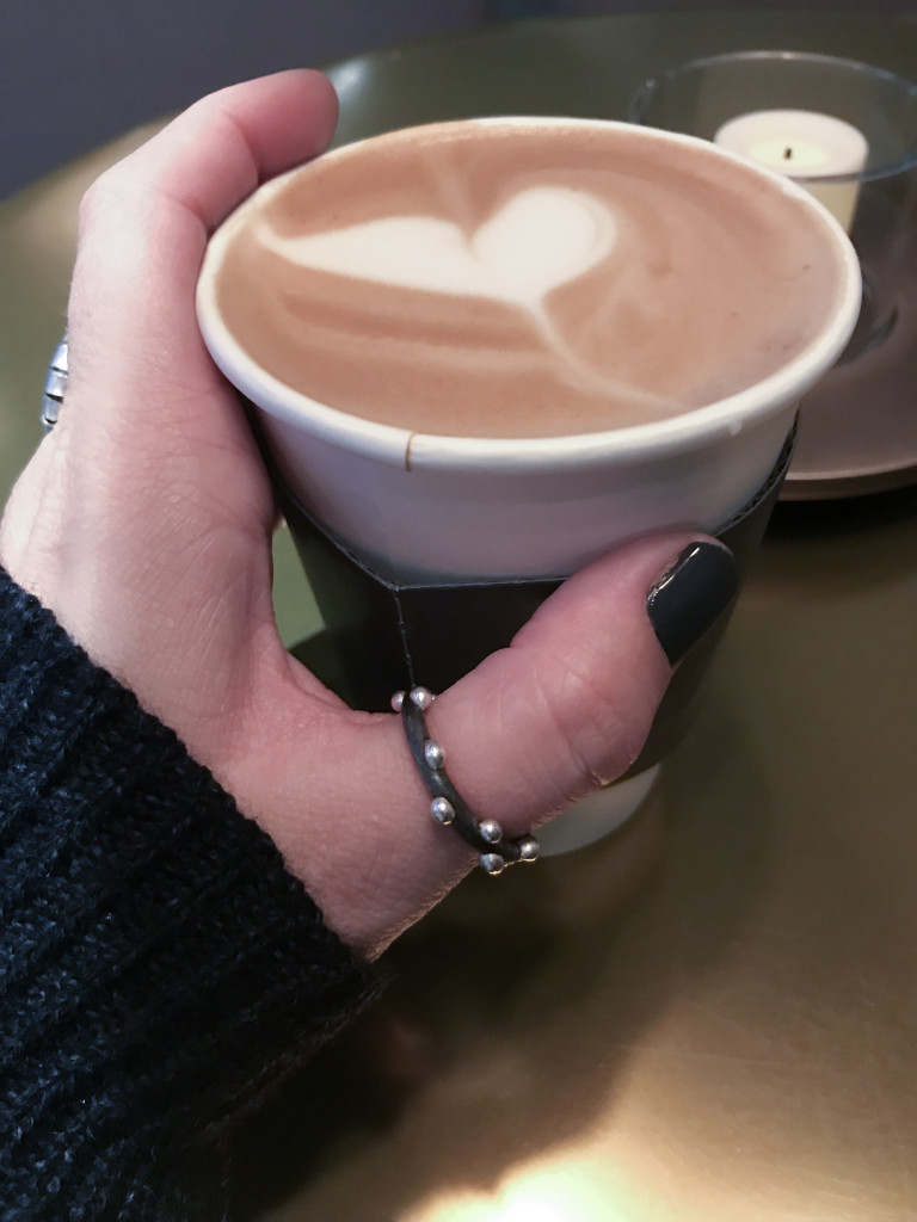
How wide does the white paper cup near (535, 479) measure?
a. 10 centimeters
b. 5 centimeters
a
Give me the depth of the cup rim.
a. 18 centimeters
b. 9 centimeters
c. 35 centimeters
a
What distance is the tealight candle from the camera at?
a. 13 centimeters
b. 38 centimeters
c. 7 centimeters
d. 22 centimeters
b
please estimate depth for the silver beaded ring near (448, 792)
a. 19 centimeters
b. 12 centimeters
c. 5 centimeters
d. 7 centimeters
a
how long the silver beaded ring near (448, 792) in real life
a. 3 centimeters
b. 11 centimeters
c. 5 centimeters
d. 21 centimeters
a
